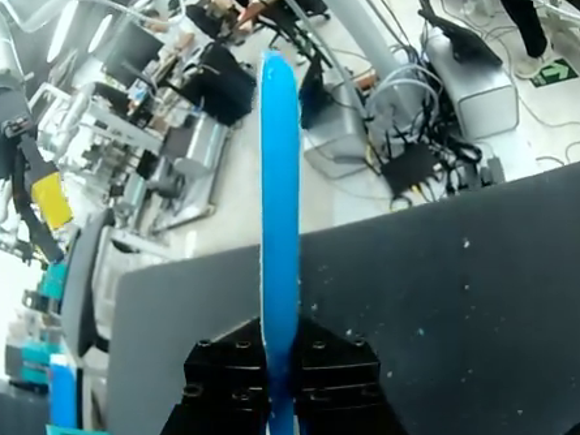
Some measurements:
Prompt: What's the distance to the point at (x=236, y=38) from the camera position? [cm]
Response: About 317.1cm

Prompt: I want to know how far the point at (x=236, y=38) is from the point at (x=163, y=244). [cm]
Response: About 290.5cm

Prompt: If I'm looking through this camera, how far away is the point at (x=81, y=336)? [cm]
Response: About 83.4cm

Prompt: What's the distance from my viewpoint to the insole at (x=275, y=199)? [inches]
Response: About 3.1in

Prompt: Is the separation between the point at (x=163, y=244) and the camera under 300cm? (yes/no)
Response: Yes

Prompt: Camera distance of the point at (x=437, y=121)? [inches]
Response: About 32.9in

